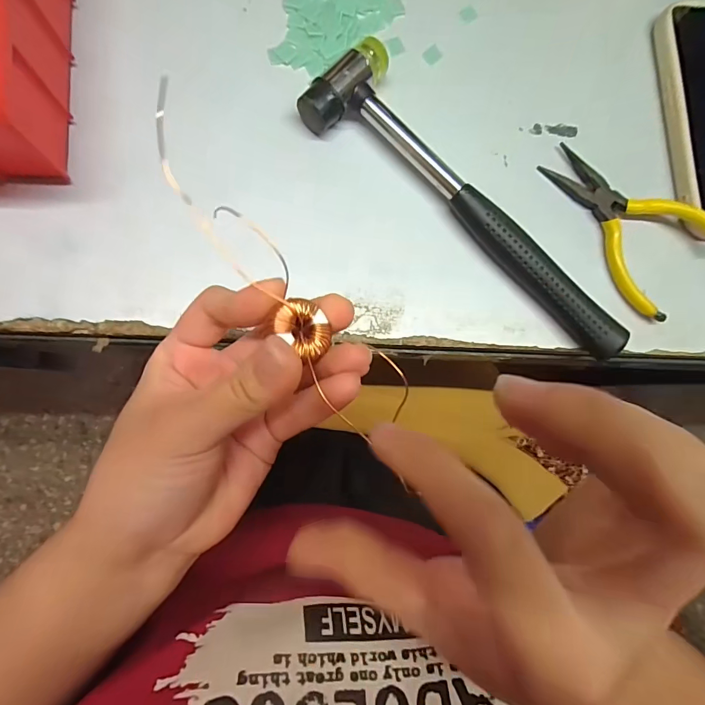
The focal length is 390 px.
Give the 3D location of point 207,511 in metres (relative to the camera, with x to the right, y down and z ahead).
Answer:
(-0.058, 0.064, 0.159)

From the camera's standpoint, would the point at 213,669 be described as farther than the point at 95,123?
No

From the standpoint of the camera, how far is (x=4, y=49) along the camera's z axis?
0.546ft

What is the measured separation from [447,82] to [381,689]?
33.4 cm

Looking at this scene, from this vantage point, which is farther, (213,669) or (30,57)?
(30,57)

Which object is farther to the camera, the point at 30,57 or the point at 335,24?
the point at 335,24

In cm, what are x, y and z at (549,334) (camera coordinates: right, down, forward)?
(12.3, -1.1, 24.6)

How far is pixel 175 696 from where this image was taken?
0.150 metres

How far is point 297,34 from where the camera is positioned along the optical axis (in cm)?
24.3

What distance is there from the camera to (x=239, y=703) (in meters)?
0.149

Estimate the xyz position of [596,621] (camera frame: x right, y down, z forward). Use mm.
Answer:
(61, 67, 98)

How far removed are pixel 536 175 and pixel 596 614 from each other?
0.245m

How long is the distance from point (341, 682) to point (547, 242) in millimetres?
265

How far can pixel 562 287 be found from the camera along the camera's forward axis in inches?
9.04

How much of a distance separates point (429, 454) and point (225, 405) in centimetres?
7.2

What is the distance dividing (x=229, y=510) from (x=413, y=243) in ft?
0.573

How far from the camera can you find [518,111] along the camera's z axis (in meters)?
0.259

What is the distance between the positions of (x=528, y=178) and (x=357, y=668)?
286 millimetres

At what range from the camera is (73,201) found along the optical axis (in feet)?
0.714

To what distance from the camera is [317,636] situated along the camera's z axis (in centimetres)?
17.7

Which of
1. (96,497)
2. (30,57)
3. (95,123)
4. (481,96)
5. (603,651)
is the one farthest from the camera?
(481,96)

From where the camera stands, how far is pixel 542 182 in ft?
0.832

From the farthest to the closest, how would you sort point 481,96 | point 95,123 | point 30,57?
point 481,96
point 95,123
point 30,57
